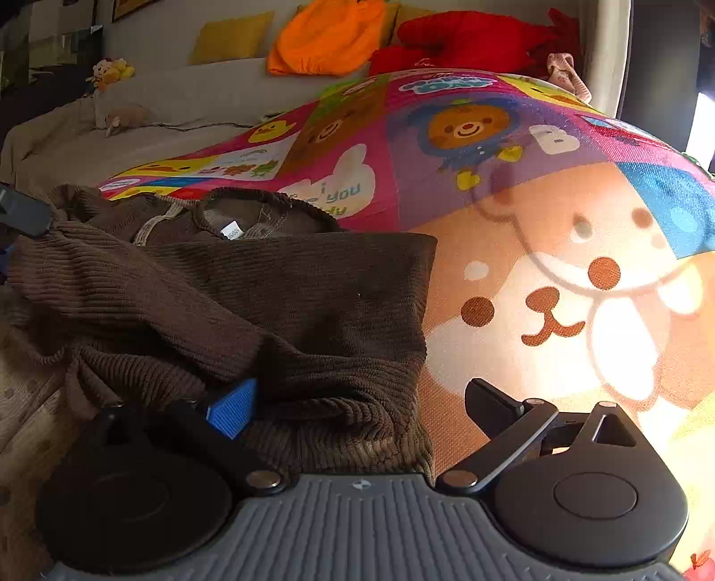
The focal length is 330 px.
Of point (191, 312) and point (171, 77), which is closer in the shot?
point (191, 312)

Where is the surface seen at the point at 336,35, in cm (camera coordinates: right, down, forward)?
(-8.2, -82.8, 78.3)

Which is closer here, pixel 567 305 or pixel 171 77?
pixel 567 305

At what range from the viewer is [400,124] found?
1.098 ft

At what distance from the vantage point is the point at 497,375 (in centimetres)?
16.9

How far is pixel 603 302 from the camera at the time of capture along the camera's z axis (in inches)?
6.08

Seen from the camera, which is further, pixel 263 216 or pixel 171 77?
pixel 171 77

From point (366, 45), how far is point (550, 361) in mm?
1013

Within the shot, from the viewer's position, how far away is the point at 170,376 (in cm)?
11.7

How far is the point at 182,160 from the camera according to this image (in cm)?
62.5

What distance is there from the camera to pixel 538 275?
0.187m

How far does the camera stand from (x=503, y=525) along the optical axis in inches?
1.75

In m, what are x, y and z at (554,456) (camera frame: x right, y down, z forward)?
(0.042, 0.034, 0.059)

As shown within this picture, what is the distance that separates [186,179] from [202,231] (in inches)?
10.61

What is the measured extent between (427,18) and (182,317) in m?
0.949

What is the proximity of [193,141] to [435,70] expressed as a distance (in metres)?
0.696

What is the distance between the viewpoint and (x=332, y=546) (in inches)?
1.64

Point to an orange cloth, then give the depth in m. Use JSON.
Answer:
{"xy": [330, 35], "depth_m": 0.785}

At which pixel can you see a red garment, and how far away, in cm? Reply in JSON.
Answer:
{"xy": [464, 40], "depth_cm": 56.3}

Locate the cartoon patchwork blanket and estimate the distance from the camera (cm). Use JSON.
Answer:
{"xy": [536, 201], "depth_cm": 20.6}

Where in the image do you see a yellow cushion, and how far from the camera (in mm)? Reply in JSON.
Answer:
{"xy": [233, 35], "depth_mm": 962}
